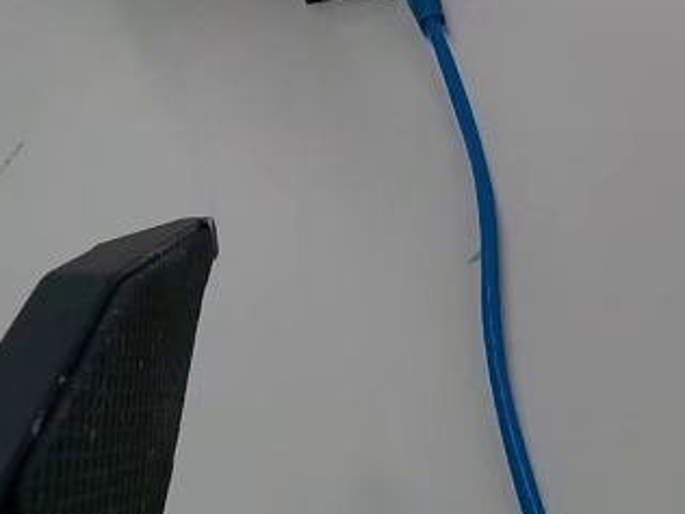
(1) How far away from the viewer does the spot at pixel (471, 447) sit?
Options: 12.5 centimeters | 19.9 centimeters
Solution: 19.9 centimeters
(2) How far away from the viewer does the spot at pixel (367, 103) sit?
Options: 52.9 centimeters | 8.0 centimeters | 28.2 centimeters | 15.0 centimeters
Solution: 28.2 centimeters
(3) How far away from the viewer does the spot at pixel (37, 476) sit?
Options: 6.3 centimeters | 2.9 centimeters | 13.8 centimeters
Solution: 6.3 centimeters
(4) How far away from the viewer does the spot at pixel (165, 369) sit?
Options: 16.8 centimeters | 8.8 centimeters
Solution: 8.8 centimeters
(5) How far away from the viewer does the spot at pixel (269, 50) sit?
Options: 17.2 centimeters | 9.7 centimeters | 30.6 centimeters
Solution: 30.6 centimeters
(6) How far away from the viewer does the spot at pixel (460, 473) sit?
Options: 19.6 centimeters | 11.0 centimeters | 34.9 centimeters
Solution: 19.6 centimeters
